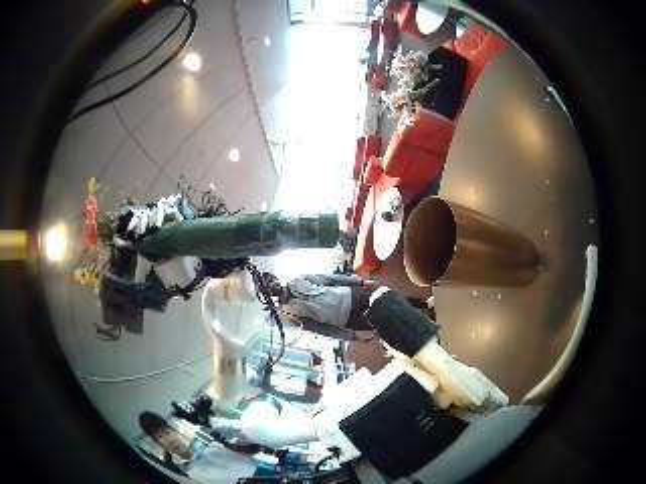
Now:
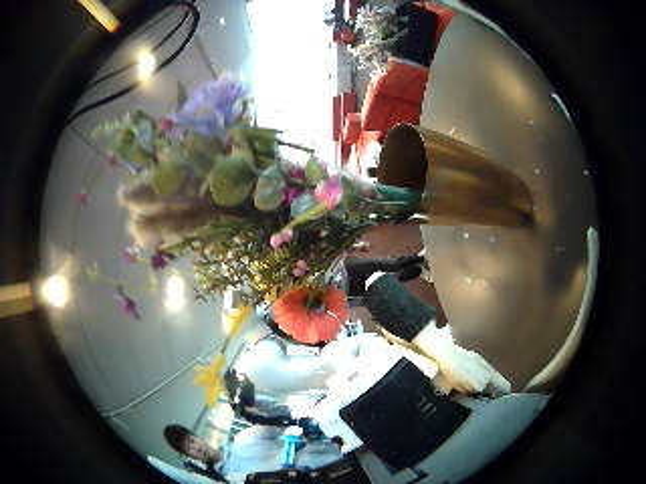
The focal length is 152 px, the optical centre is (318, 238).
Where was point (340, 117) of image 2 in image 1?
[362, 159]
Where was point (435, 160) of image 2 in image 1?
[463, 237]
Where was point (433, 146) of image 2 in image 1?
[461, 222]
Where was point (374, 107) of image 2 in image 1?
[397, 155]
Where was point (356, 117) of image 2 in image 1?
[378, 162]
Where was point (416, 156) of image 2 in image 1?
[443, 222]
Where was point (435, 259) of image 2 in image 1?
[442, 312]
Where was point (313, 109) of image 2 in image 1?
[338, 148]
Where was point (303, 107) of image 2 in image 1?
[329, 145]
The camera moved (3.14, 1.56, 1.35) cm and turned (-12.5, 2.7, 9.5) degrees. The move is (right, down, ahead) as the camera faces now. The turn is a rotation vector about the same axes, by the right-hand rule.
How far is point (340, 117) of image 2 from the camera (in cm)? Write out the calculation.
Same point in image 1: (362, 159)
Lens distortion: too large to triangulate
Depth: about 373.6 cm
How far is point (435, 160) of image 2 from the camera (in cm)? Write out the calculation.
Same point in image 1: (463, 237)
Lens distortion: too large to triangulate
Depth: about 9.1 cm
